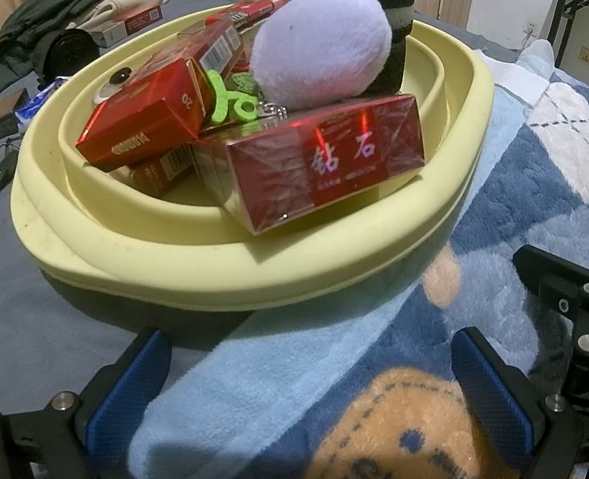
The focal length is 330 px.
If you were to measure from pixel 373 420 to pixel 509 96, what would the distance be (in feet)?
0.763

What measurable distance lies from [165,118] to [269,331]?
0.078 metres

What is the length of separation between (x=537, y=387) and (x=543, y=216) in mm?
84

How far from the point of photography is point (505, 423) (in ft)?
0.206

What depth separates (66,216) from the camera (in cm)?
9.8

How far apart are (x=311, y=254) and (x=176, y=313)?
0.064m

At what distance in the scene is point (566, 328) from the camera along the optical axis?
95 millimetres

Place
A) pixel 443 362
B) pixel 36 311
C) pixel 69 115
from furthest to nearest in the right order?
pixel 69 115
pixel 36 311
pixel 443 362

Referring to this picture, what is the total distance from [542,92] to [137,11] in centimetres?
45.7

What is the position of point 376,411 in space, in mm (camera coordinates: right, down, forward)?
(25, 53, 90)

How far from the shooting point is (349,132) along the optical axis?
3.18 inches

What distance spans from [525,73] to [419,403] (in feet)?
0.935

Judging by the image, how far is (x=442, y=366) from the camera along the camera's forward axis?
0.097 metres

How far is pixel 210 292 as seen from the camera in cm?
8.5

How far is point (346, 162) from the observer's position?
0.271 ft

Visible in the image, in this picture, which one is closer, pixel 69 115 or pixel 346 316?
pixel 346 316

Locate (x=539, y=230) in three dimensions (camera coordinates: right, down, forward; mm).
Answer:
(113, -4, 123)

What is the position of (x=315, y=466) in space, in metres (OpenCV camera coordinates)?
(0.005, 0.067, 0.081)

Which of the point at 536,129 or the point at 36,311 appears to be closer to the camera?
the point at 36,311

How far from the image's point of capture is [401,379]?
0.095m

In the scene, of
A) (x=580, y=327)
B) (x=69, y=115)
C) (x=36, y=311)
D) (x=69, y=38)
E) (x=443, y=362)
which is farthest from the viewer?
(x=69, y=38)

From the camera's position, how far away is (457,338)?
0.316 ft

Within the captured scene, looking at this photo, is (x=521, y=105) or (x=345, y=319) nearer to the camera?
(x=345, y=319)
